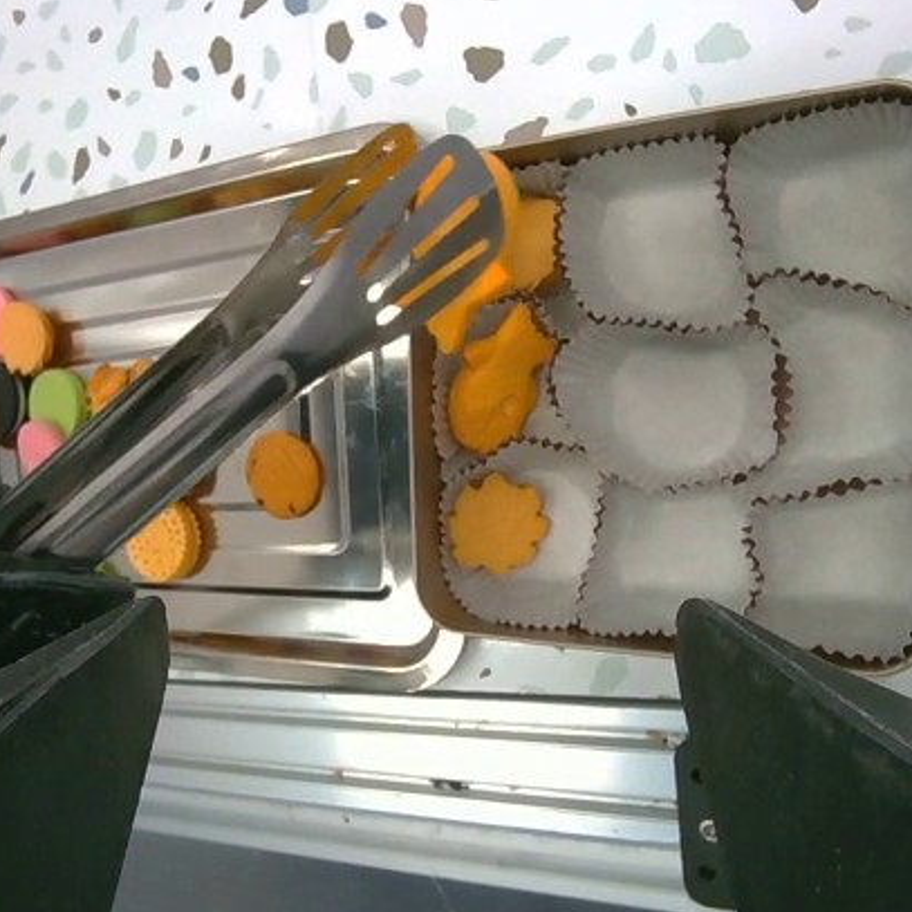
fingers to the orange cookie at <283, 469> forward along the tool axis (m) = 0.217
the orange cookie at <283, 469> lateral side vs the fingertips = left
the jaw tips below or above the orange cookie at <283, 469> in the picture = below
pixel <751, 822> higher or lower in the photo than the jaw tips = lower
